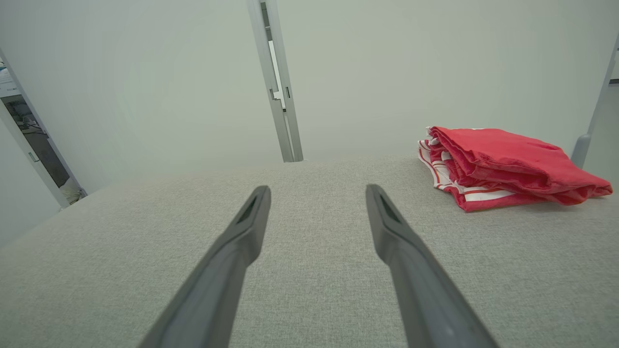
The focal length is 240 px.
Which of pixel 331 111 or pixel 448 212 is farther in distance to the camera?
pixel 331 111

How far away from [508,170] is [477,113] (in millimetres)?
575

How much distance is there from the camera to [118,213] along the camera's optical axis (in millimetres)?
449

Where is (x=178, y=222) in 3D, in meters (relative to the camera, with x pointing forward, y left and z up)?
(0.382, 0.210, -0.080)

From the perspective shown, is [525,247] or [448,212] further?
[448,212]

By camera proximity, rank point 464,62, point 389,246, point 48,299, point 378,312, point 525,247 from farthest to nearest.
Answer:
point 464,62 > point 48,299 > point 525,247 > point 378,312 > point 389,246

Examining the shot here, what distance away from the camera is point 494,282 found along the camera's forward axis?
219 millimetres

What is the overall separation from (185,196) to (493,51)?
0.88 m

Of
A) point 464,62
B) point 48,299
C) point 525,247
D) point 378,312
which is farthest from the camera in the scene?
point 464,62

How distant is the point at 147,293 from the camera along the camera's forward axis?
0.27 m

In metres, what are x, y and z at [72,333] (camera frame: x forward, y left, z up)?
(0.244, 0.258, -0.176)

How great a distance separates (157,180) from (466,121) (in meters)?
0.91

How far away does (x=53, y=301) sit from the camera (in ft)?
0.93

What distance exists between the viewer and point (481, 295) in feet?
0.69

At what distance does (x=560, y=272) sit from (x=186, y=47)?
38.43 inches

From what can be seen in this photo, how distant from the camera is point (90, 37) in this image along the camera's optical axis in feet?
2.55

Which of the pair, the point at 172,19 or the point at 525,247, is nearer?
the point at 525,247

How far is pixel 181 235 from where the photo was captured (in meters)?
0.35

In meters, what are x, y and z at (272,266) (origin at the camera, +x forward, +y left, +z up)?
(0.275, 0.042, -0.107)

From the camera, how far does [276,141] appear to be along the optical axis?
0.87 metres

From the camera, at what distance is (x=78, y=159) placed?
1.02m

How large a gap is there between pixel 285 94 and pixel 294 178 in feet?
1.42

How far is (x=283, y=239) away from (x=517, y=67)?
82.9 cm
